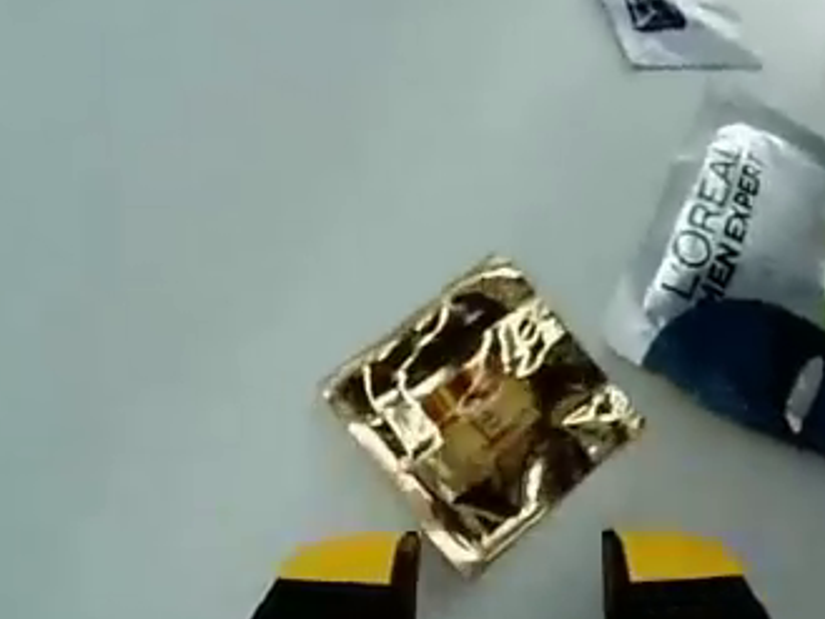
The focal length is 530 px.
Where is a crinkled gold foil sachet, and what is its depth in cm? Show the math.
Location: (485, 414)
Edge pixels: (404, 320), (557, 503)
Size in pixels = √((557 - 404)² + (503 - 320)²) = 239 px
Actual size ≈ 6.4 cm
Distance = focal length · actual size / size in pixels = 530 · 6.4 / 239 = 14.2 cm
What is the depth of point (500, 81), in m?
0.171
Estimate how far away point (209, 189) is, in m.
0.155
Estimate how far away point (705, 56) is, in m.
0.182
